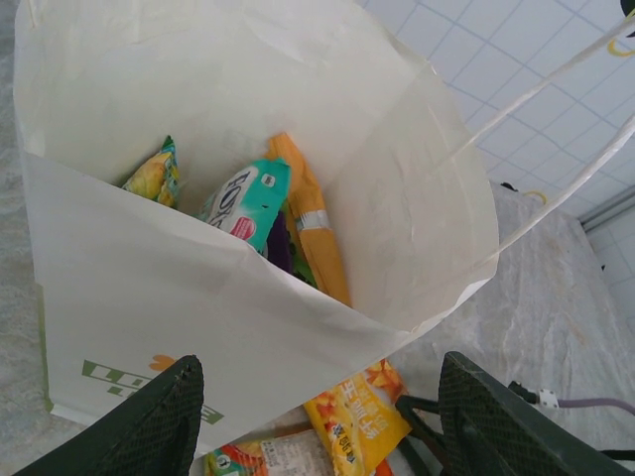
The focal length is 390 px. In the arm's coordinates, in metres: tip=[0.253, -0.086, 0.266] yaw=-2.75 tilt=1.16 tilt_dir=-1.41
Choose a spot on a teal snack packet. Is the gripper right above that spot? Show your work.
Teal snack packet: pixel (243, 208)
Where the gripper would land: (156, 466)
Gap right in the image ≈ -0.001 m
Gap up in the image ≈ 0.126 m
Image right, in the arm's axes = (cos(yaw), sin(yaw)) = (cos(-2.75), sin(-2.75)) = (-0.924, -0.382)
Image up, in the arm's axes = (-sin(yaw), cos(yaw)) = (0.382, -0.924)
Move = gap right * image right + gap up * image up = -0.001 * (-0.924, -0.382) + 0.126 * (0.382, -0.924) = (0.049, -0.116) m
Target = tip + move = (0.253, -0.086) + (0.049, -0.116) = (0.302, -0.202) m
Length of the move = sqrt(0.049^2 + (-0.116)^2) = 0.126 m
Lined up (within 0.02 m)? 0.126 >= 0.02, so no
